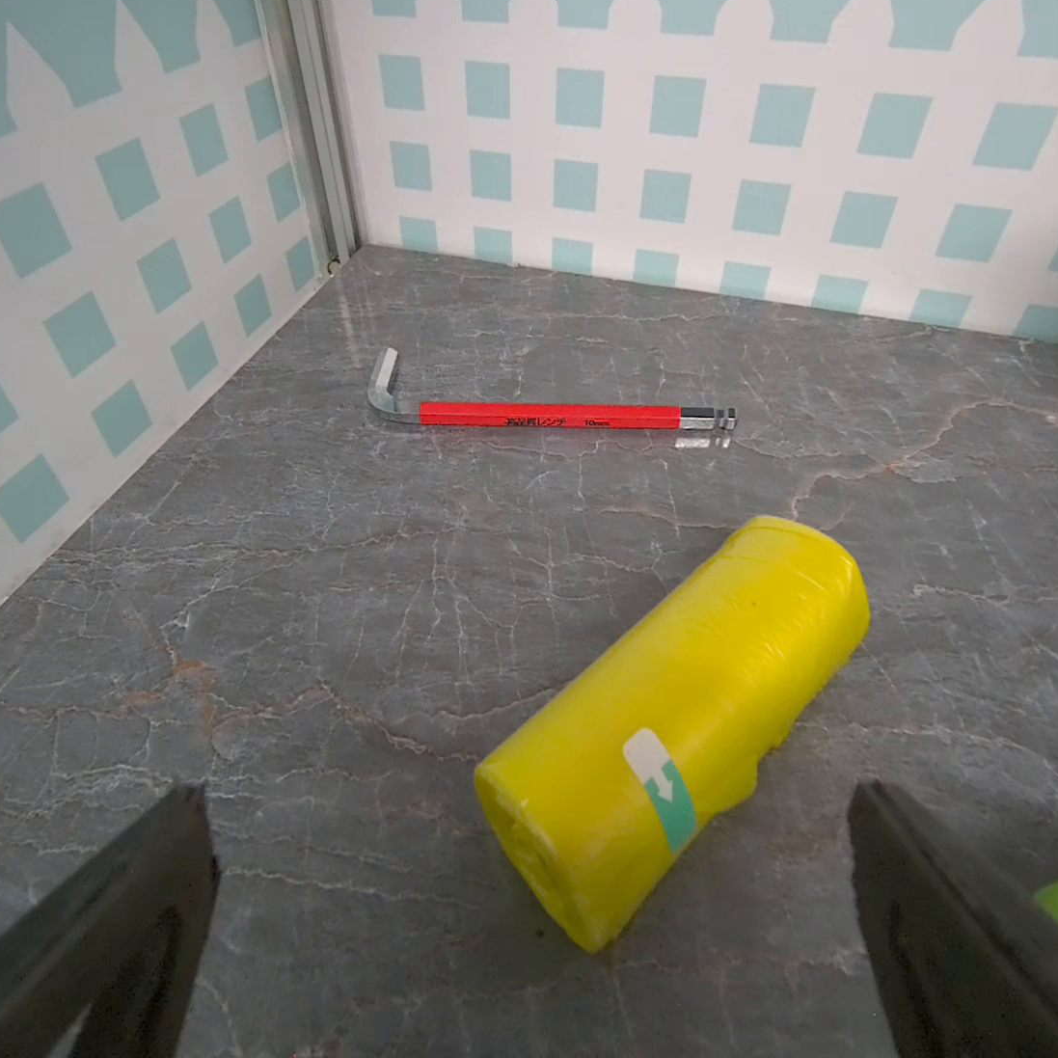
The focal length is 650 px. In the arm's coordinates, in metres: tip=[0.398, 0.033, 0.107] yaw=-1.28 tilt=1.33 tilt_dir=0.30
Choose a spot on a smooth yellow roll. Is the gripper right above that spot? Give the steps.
Smooth yellow roll: pixel (644, 746)
Going straight down, the gripper lands at: (526, 1009)
Offset right in the image: about 0.031 m
Offset up in the image: about 0.041 m
Image right, in the arm's axes = (cos(yaw), sin(yaw)) = (cos(-1.28), sin(-1.28)) = (0.287, -0.958)
Image up, in the arm's axes = (-sin(yaw), cos(yaw)) = (0.958, 0.287)
Move = offset right * image right + offset up * image up = 0.031 * (0.287, -0.958) + 0.041 * (0.958, 0.287) = (0.048, -0.018) m
Goal = tip + move = (0.398, 0.033) + (0.048, -0.018) = (0.446, 0.015) m
Length of the move = sqrt(0.048^2 + (-0.018)^2) = 0.051 m
Lined up (within 0.02 m)? 0.051 >= 0.02, so no
